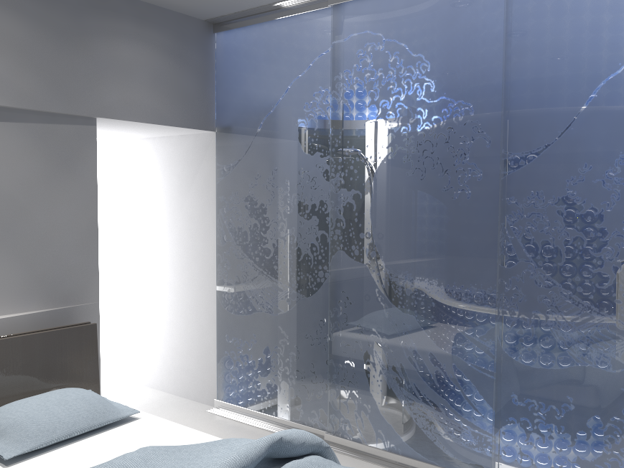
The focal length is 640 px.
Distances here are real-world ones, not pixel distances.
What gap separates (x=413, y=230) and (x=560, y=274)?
82 centimetres

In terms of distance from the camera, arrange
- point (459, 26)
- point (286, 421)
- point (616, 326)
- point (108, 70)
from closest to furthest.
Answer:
1. point (616, 326)
2. point (459, 26)
3. point (108, 70)
4. point (286, 421)

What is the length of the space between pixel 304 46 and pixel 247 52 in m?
0.49

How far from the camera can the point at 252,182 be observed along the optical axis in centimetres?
429

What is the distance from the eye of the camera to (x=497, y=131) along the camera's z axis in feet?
10.5

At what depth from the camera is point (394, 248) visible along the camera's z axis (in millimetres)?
3596

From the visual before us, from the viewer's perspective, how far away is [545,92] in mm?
3029

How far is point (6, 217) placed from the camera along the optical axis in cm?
336

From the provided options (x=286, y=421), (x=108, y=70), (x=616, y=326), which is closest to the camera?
(x=616, y=326)

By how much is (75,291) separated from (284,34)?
205 centimetres

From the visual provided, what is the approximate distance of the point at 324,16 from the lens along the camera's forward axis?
387 cm

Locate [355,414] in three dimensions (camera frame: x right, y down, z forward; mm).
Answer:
(262, 1083, 3805)

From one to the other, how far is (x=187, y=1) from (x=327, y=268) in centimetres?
187

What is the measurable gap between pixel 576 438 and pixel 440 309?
0.89 meters

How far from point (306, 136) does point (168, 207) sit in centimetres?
145

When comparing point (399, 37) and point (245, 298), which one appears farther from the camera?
point (245, 298)

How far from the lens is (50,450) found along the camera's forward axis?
2757mm

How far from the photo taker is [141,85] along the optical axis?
13.1 ft

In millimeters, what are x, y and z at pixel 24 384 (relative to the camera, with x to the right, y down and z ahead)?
(-1474, 770, 3230)

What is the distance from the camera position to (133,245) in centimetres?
516

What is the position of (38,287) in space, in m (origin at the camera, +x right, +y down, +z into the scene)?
(-1.52, 0.30, 3.52)

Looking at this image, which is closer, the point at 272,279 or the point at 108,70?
the point at 108,70

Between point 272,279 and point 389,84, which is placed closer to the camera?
point 389,84
